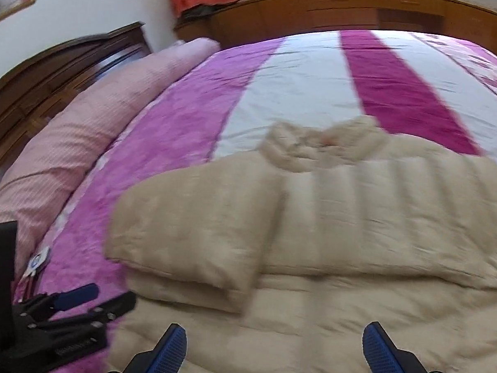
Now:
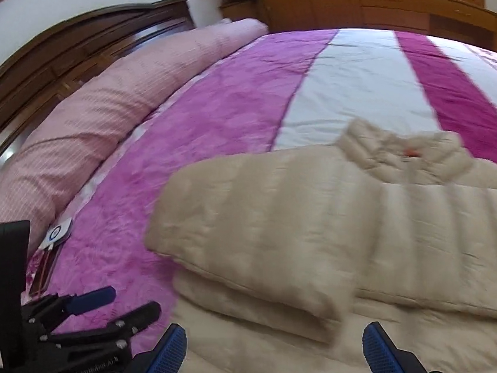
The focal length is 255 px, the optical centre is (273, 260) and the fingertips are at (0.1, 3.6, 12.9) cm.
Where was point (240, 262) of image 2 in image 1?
[163, 254]
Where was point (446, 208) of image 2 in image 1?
[349, 184]
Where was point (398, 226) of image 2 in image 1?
[302, 208]
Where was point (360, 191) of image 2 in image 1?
[256, 182]
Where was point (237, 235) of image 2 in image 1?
[161, 234]
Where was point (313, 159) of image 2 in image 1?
[222, 164]
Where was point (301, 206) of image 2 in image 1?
[206, 203]
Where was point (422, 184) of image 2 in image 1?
[329, 168]
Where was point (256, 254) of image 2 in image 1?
[173, 245]
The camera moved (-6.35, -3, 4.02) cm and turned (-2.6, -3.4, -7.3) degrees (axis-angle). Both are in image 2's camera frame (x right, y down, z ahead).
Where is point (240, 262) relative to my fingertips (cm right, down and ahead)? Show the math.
Match in image 1: (163, 254)
Lens distortion: too large to triangulate
Depth ≈ 18.9 cm
Right of the camera = (x − centre x) × depth ÷ focal length = (240 − 273) × 18.9 ÷ 255 = -2.4 cm
Down from the camera = (y − centre y) × depth ÷ focal length = (262 − 260) × 18.9 ÷ 255 = 0.1 cm
From the fingertips = (right, down, depth) − fingertips = (-2.4, 0.1, 18.9) − (0.1, 3.6, 12.9) = (-2.5, -3.5, 6.0) cm
If I closed now, would that point be between the fingertips? no
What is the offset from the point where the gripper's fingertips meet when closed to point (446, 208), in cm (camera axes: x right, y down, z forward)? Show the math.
Match in image 1: (349, 184)
Lens distortion: too large to triangulate
Depth ≈ 20.6 cm
Right of the camera ≈ 17.0 cm
Down from the camera ≈ -5.1 cm
From the fingertips = (right, down, depth) − fingertips = (17.0, -5.1, 20.6) − (0.1, 3.6, 12.9) = (16.9, -8.7, 7.7) cm
If I closed now, would that point be between the fingertips? no
